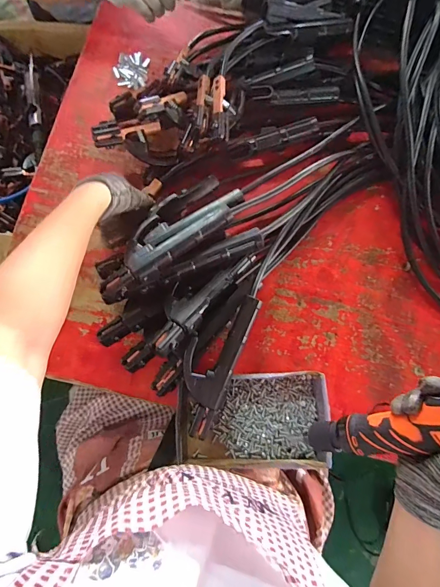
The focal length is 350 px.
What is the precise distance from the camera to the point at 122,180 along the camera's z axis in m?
0.468

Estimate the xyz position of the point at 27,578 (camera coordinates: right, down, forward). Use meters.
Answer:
(-0.110, 0.164, 0.200)

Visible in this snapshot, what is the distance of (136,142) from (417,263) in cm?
48.4

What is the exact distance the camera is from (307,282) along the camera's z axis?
22.20 inches

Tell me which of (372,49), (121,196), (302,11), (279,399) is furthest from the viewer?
(372,49)

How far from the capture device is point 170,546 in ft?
0.846

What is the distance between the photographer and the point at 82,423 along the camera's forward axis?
627 mm

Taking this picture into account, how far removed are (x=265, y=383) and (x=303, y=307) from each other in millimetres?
135

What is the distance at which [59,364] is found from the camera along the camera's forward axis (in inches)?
20.91

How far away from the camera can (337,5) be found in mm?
602

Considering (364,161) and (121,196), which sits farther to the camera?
(364,161)

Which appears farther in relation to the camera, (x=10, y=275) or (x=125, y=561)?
(x=10, y=275)

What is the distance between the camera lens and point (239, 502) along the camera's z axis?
333mm

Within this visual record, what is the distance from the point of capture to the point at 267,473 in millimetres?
480

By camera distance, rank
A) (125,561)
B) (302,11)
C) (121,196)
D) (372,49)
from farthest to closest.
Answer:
1. (372,49)
2. (302,11)
3. (121,196)
4. (125,561)

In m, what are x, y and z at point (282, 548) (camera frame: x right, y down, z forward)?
(0.052, 0.215, 0.294)

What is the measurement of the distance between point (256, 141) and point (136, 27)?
1.180ft

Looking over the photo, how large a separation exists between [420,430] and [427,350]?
0.877ft

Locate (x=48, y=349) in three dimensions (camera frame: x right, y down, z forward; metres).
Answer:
(-0.168, 0.055, 0.341)

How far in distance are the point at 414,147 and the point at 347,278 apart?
0.221 m

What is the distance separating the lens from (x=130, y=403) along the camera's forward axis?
62.8cm

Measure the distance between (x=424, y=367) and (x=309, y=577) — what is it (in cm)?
35.9
